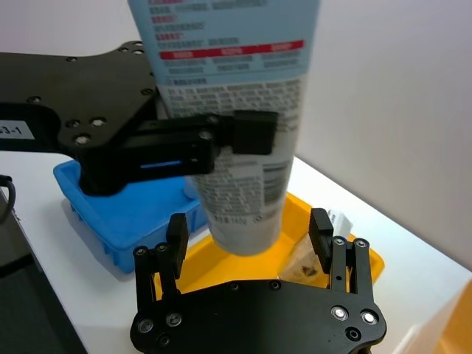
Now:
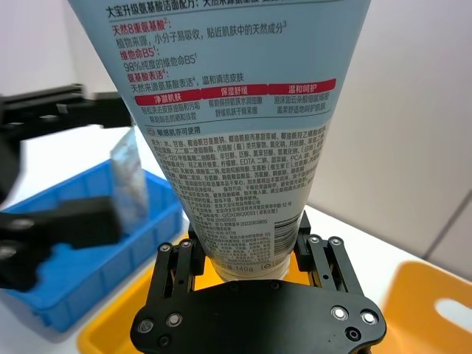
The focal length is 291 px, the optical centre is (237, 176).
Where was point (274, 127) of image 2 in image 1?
moved
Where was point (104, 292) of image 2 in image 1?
hidden
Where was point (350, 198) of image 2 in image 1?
[415, 202]
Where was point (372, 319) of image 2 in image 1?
on the gripper
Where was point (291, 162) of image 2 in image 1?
moved
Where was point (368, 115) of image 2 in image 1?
[458, 117]
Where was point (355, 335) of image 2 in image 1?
on the gripper
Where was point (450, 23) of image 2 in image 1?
out of view
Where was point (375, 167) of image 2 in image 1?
[453, 174]
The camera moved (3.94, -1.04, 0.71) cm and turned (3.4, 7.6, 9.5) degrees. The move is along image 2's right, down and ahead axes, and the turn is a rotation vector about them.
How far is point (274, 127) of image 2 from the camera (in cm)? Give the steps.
Match in image 1: it moved, so can't triangulate
Depth by eye: about 8.3 cm
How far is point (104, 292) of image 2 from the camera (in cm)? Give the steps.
Match in image 1: hidden, so can't triangulate
Depth by eye: about 36.4 cm
